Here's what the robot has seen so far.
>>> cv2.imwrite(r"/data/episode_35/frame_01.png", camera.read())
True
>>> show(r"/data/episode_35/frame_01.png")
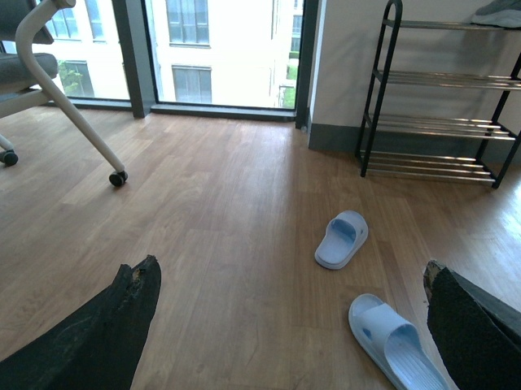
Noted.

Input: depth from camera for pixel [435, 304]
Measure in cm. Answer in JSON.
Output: {"result_cm": 9.3}
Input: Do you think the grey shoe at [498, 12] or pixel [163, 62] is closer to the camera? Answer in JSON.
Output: {"result": "grey shoe at [498, 12]"}
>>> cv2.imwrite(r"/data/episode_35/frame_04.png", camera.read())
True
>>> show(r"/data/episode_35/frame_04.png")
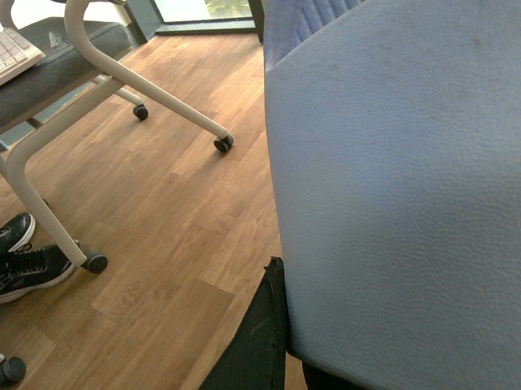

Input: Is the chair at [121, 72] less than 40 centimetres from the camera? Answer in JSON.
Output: {"result": false}
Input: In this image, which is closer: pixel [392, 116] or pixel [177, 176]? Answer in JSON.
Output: {"result": "pixel [392, 116]"}
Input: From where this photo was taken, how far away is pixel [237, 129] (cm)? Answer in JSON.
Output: {"result_cm": 106.4}
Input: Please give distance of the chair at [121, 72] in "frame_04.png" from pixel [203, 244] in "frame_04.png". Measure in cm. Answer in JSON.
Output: {"result_cm": 41.1}
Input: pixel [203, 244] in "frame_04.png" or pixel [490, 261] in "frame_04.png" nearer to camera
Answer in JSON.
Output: {"result": "pixel [490, 261] in \"frame_04.png\""}
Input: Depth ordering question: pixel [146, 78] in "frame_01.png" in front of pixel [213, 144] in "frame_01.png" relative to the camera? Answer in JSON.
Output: {"result": false}
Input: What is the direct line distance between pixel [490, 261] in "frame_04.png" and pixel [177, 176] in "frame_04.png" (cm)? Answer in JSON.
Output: {"result_cm": 97.4}
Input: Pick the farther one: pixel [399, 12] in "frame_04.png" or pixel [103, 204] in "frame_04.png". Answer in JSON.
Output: {"result": "pixel [103, 204] in \"frame_04.png\""}
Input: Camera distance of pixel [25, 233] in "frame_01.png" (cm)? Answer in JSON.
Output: {"result_cm": 90.4}
